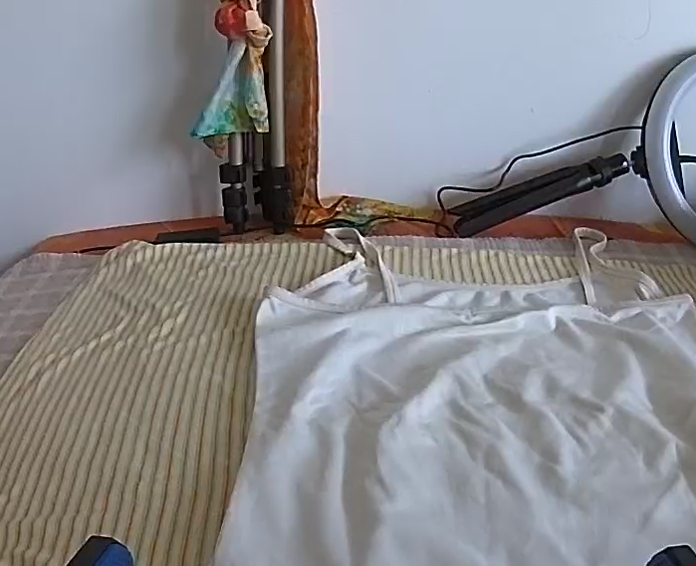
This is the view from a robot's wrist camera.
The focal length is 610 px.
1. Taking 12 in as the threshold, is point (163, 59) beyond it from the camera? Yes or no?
yes
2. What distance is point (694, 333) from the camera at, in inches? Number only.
17.6
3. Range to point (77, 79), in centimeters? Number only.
62.8
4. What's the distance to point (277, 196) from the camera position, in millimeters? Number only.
638
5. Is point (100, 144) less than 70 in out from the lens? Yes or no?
yes
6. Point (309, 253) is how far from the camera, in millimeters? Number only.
595
